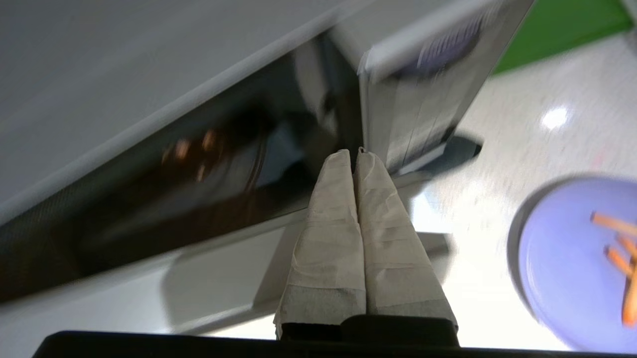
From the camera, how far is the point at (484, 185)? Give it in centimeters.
The point at (484, 185) has a depth from the camera of 37.0 centimeters.
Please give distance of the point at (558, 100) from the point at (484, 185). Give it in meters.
A straight line from the point at (558, 100) to the point at (484, 185) would be 0.135 meters long.
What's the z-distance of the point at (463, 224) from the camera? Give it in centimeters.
The point at (463, 224) has a depth from the camera of 36.6 centimeters.
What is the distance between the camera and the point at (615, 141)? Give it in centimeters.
The camera is separated from the point at (615, 141) by 35.8 centimeters.
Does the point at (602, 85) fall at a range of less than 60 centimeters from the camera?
Yep
